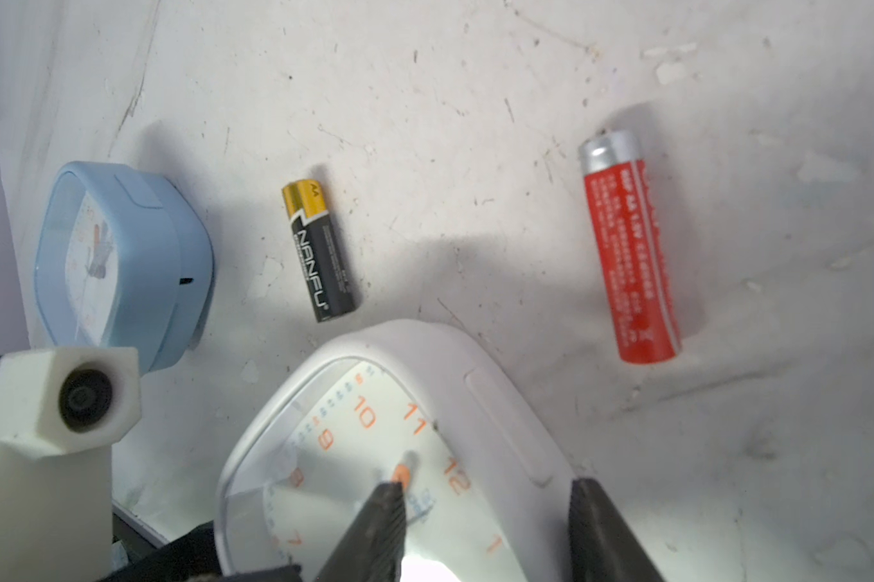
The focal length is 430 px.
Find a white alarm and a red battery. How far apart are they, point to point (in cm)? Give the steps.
White alarm: at (399, 404), depth ≈ 11.0 cm
Red battery: at (614, 168), depth ≈ 9.4 cm
Difference in the image plane ≈ 7.3 cm
Depth difference = 11.0 − 9.4 = 1.6 cm
Distance = √(difference in the image plane² + depth difference²) = √(7.3² + 1.6²) = 7.5 cm
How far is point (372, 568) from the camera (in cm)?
7.0
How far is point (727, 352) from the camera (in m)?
0.097
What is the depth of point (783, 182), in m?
0.088
